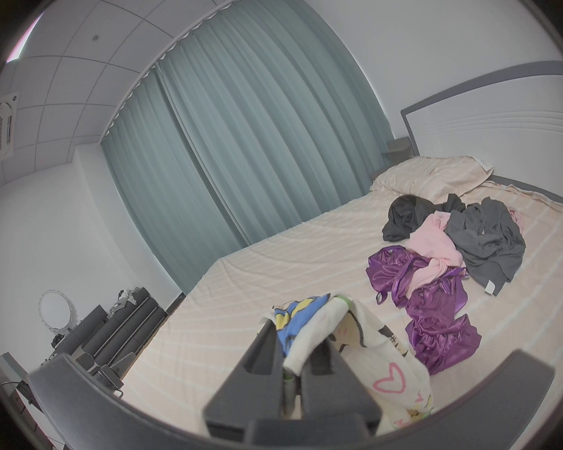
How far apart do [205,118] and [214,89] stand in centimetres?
29.6

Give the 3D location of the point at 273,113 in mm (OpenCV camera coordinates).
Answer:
(-71, -969, 1261)

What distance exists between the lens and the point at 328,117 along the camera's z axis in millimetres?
1230

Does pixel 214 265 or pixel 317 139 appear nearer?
pixel 317 139

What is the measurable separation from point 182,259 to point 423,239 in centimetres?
244.4

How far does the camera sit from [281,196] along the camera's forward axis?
1510mm

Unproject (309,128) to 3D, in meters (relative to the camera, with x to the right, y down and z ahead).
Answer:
(0.233, -0.823, 1.268)

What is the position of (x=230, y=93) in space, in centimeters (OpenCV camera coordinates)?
(-47.6, -121.9, 123.6)

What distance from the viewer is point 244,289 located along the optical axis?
2.554 feet

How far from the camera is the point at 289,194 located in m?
1.493

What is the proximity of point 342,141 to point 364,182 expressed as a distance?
0.436m

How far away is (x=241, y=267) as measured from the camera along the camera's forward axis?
1.063 metres

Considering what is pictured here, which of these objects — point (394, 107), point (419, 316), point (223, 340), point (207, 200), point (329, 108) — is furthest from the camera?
point (207, 200)

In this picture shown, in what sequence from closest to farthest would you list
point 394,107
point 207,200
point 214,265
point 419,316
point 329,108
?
point 419,316 → point 394,107 → point 329,108 → point 214,265 → point 207,200

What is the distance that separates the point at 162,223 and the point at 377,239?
2.308m

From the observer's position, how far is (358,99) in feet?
3.780

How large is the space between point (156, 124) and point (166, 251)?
1.641m

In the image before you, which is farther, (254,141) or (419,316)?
(254,141)

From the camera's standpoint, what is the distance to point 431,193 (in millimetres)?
505

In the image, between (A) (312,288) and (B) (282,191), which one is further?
(B) (282,191)

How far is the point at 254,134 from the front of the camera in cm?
134.7

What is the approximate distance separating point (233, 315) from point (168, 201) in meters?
1.731

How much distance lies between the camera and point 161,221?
6.081 feet
